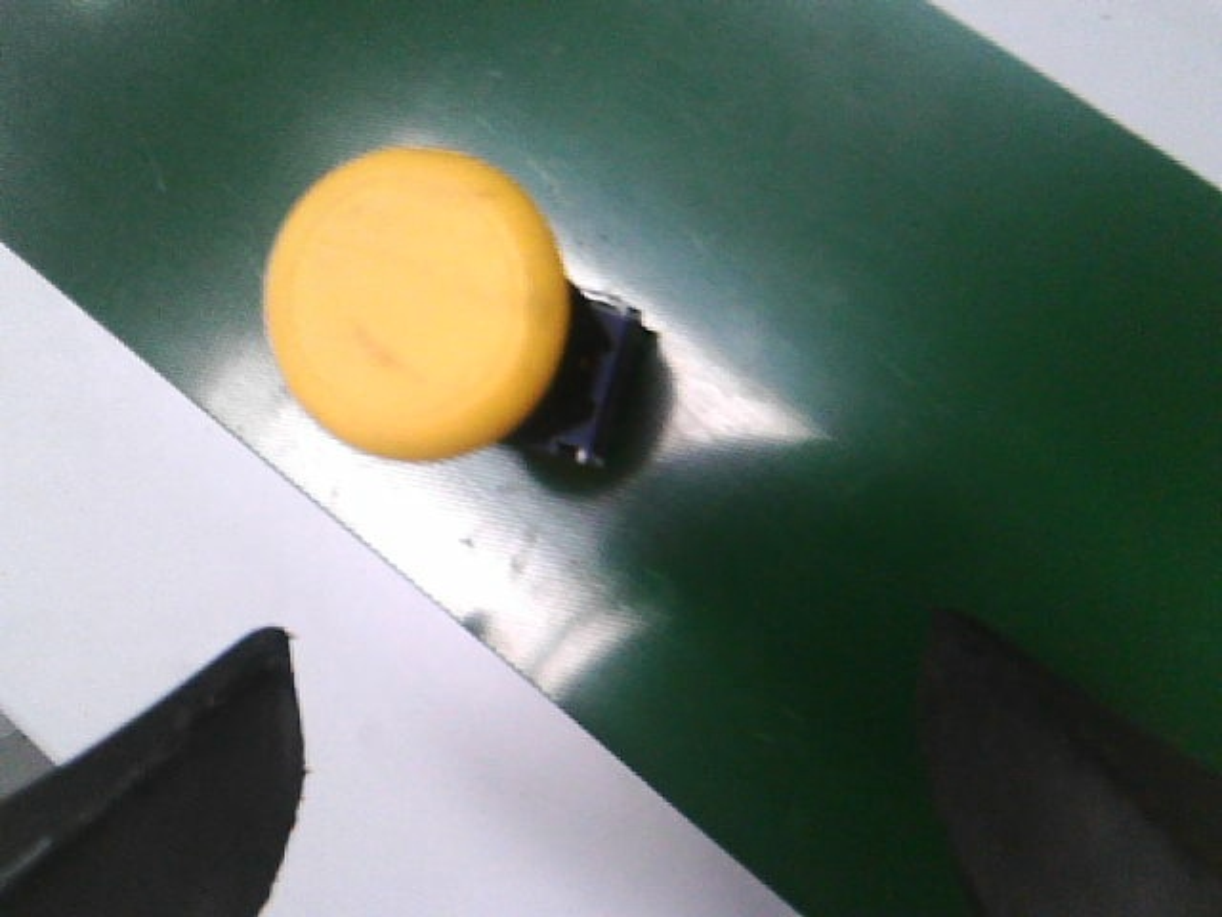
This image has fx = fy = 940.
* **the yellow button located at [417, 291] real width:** 3.7 cm.
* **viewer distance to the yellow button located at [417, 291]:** 10.8 cm.
